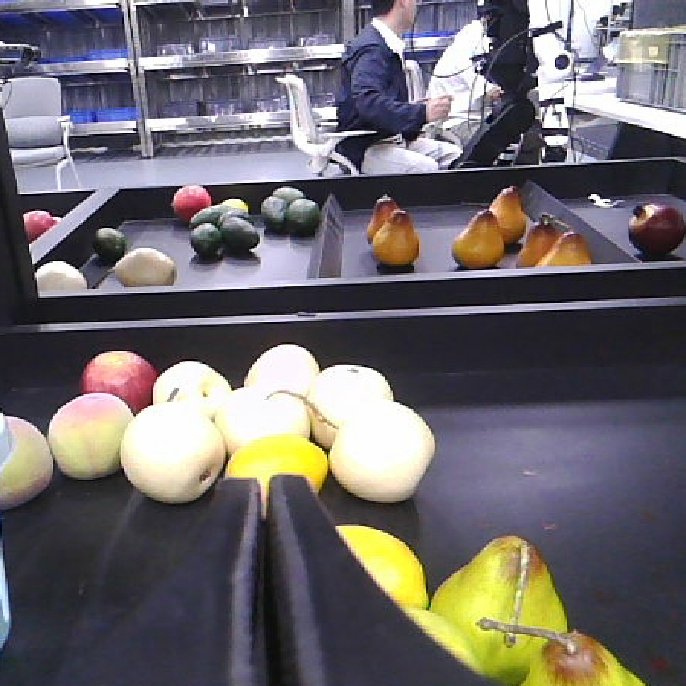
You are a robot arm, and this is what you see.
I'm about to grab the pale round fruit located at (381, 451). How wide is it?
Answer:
around 73 millimetres
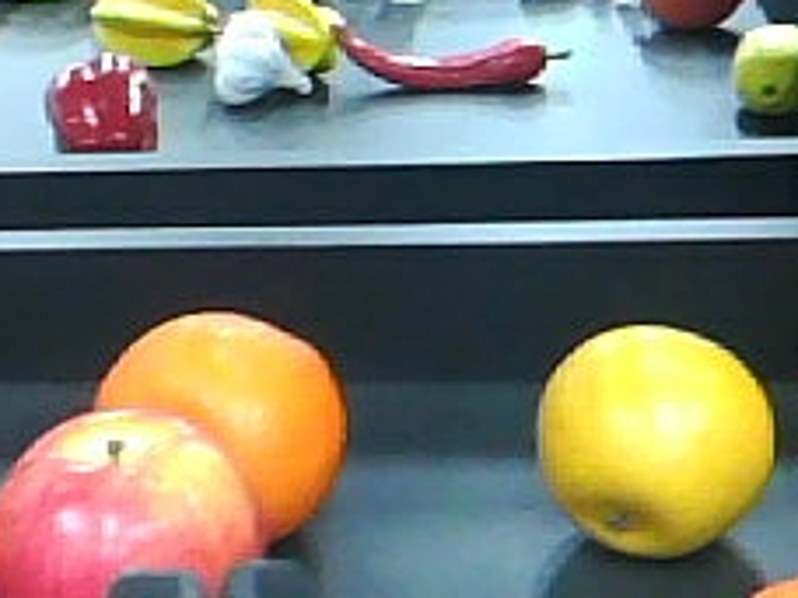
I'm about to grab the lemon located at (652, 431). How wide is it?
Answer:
around 81 millimetres
